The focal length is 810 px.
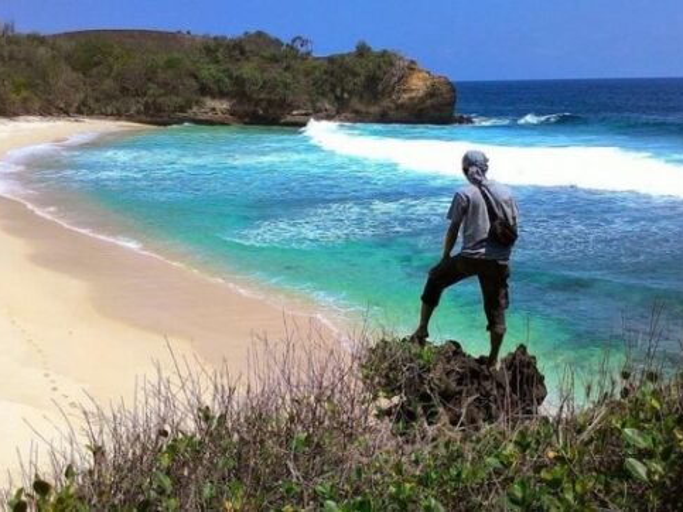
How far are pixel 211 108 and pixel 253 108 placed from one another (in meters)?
2.72

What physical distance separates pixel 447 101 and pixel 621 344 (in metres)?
51.9

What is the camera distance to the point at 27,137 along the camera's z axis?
113 ft

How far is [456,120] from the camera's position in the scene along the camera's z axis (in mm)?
60040

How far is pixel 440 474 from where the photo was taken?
3.27 metres

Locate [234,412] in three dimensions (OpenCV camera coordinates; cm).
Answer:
(-51, 74, 385)

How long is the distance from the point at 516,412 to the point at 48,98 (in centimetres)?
4842

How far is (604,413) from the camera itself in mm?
3739

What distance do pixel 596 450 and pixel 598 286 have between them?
731 cm

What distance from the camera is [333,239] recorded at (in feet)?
45.8

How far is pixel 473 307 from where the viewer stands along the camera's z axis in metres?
9.56

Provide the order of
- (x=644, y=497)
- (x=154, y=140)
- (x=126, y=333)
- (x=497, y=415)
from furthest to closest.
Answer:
1. (x=154, y=140)
2. (x=126, y=333)
3. (x=497, y=415)
4. (x=644, y=497)

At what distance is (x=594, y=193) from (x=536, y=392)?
1455 centimetres

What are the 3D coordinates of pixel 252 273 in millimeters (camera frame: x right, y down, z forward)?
(-1253, 249, 11425)

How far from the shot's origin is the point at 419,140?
124ft

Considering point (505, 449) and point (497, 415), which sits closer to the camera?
point (505, 449)

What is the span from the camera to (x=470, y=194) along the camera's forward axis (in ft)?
21.3

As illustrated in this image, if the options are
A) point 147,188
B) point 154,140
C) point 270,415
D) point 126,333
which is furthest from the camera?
point 154,140

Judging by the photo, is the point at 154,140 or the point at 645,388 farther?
the point at 154,140

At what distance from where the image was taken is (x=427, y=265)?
11934 millimetres

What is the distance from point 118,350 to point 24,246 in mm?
5804

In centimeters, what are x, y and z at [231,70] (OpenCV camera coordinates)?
(-738, -1244, 5433)

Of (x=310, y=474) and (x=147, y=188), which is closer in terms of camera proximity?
(x=310, y=474)
